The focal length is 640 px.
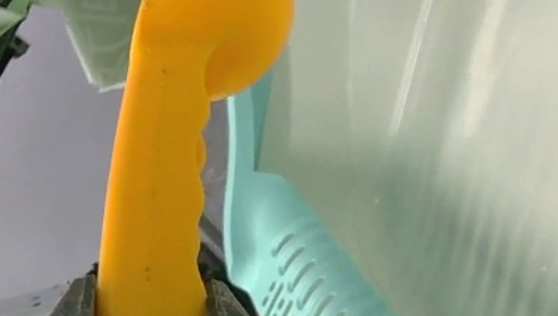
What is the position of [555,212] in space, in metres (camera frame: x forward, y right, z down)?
(0.333, 0.129, 0.027)

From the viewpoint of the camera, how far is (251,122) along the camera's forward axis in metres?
0.383

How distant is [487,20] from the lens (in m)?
0.372

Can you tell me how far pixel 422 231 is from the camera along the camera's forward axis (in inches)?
16.51

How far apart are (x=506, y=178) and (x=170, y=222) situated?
26.5 centimetres

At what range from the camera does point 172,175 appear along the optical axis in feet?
0.463

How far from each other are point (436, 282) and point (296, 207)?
0.326 ft

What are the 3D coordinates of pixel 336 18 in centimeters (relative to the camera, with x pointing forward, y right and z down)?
(40.5, 3.2, -8.2)

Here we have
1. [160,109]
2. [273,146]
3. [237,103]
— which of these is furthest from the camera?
[273,146]

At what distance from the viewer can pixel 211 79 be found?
0.575ft

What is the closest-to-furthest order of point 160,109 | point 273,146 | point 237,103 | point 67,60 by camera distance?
point 160,109 → point 237,103 → point 273,146 → point 67,60

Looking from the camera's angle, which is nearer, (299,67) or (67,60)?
(299,67)

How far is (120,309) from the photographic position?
122 mm

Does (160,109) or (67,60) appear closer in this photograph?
(160,109)

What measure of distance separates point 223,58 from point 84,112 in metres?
0.789

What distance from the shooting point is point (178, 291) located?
127mm

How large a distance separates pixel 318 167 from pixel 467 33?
0.119 metres

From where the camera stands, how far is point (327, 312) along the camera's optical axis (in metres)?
0.332

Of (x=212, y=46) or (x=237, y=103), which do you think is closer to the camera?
(x=212, y=46)

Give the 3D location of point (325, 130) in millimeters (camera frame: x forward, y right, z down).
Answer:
(432, 28, -17)

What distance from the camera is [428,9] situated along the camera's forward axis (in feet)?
1.344

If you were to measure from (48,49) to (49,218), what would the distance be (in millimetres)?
255

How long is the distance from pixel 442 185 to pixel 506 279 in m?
0.070
